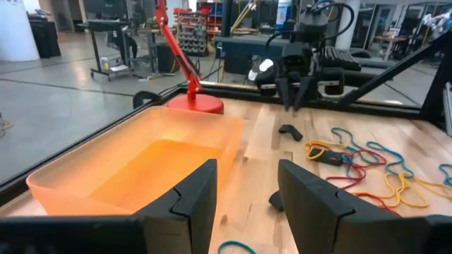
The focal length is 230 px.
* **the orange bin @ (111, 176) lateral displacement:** 18.8 centimetres to the left
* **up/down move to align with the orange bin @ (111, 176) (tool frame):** 13.1 centimetres down
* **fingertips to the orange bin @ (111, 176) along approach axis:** 20.5 centimetres
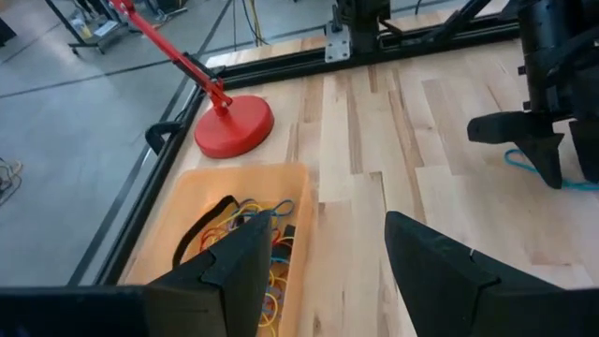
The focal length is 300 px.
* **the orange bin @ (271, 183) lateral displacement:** 5.2 centimetres to the left
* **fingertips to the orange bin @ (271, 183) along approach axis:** 28.5 centimetres
